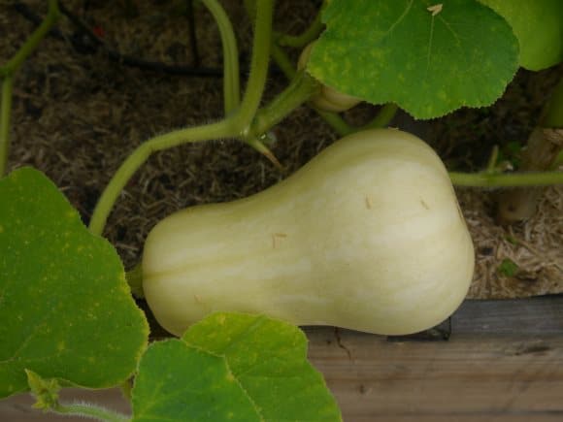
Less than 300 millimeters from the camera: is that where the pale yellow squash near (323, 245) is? No.
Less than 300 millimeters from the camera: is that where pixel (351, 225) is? No.
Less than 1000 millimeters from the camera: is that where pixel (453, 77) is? Yes.
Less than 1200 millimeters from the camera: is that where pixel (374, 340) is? Yes.
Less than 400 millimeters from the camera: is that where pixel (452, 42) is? No.
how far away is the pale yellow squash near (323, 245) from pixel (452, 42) 162 millimeters or so.
